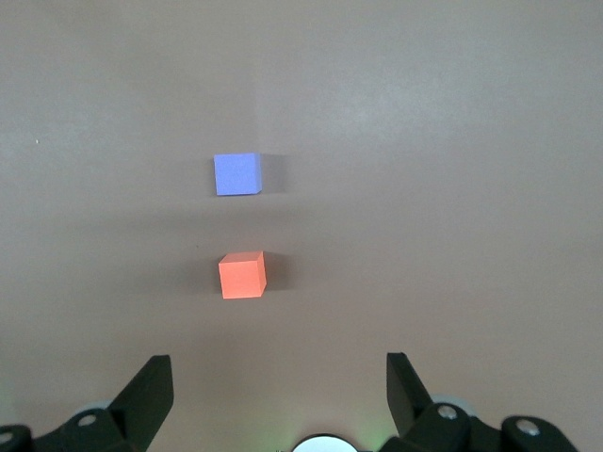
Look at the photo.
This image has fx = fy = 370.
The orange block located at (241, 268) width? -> 7.0 centimeters.
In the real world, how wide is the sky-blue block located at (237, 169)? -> 6.6 centimeters.
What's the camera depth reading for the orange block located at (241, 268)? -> 57.0 centimeters.
